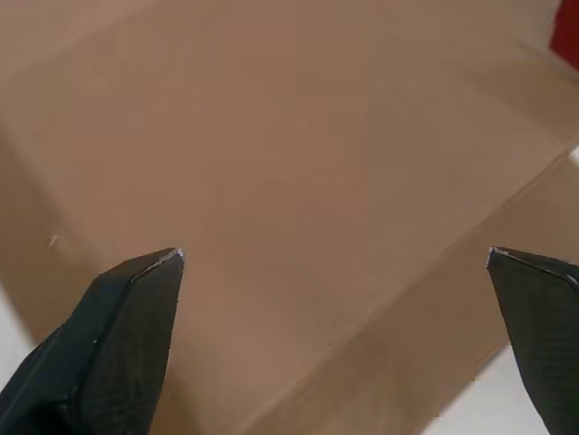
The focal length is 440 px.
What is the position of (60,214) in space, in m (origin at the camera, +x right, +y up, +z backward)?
(-0.101, 0.001, -0.195)

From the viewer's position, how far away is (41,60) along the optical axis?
235 millimetres

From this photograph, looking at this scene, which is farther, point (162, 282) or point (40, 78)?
point (40, 78)

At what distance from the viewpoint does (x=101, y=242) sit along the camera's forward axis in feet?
0.614

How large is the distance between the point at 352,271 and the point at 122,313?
0.386ft

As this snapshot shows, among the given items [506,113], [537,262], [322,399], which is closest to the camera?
[537,262]

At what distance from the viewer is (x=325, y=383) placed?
15.4cm

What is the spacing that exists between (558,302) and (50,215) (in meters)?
0.194

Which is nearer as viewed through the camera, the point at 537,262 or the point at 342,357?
the point at 537,262

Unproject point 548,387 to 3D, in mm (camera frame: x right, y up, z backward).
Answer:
(46, -30, -77)

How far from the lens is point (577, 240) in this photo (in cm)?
18.1

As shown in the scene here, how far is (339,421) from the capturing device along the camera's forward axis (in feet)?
0.488

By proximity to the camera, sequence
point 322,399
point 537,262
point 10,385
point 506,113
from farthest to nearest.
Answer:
point 506,113 > point 322,399 > point 537,262 > point 10,385

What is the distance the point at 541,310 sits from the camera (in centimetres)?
7.9

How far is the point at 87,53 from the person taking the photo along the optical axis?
0.782 feet

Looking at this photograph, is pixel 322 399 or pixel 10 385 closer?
pixel 10 385

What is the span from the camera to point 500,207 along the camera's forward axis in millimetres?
191

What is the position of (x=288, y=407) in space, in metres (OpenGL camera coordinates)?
(0.000, -0.066, -0.151)

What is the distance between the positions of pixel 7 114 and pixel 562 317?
250mm

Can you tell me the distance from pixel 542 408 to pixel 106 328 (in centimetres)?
7.7

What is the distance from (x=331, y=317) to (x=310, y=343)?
0.013 metres

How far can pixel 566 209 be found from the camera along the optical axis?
7.40 inches
